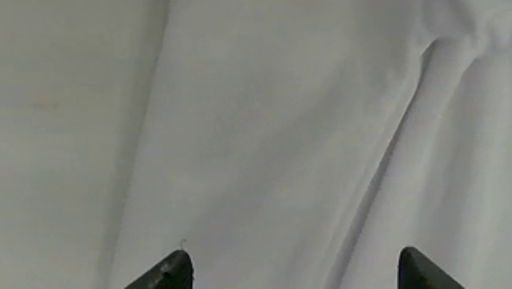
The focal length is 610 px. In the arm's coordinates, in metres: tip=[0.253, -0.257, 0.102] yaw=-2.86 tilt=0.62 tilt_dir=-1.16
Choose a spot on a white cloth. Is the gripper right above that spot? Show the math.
White cloth: at (475, 36)
Where the gripper would land: (313, 169)
Offset right in the image ≈ 0.058 m
Offset up in the image ≈ 0.051 m
Image right, in the arm's axes = (cos(yaw), sin(yaw)) = (cos(-2.86), sin(-2.86)) = (-0.961, -0.278)
Image up, in the arm's axes = (-sin(yaw), cos(yaw)) = (0.278, -0.961)
Move = offset right · image right + offset up · image up = 0.058 · (-0.961, -0.278) + 0.051 · (0.278, -0.961) = (-0.042, -0.065) m
Goal = tip + move = (0.253, -0.257) + (-0.042, -0.065) = (0.211, -0.322) m
Length of the move = √((-0.042)² + (-0.065)²) = 0.077 m
Lined up (within 0.02 m)? 0.077 ≥ 0.02, so no
